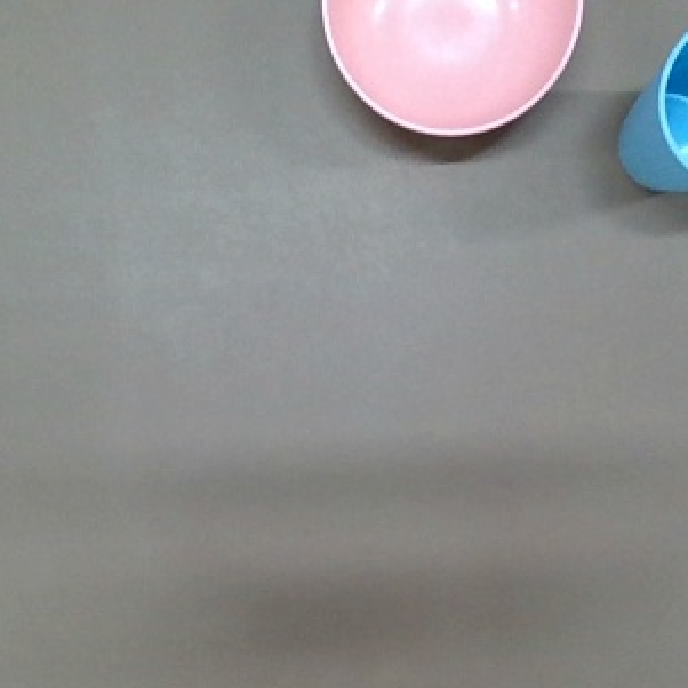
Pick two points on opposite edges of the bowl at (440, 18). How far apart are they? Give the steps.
True span ≈ 13.6 cm
Opposite edges: (323, 18), (581, 18)
Apparent span = 581 - 323 = 258 px
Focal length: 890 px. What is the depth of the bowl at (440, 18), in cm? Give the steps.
Depth = focal length × true span / apparent span = 890 × 13.6 / 258 = 46.9 cm
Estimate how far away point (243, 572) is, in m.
0.554
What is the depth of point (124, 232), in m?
0.524
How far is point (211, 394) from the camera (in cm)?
53.8
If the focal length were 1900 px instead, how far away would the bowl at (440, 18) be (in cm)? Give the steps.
Depth = focal length × true span / apparent span = 1900 × 13.6 / 258 = 100.2 cm
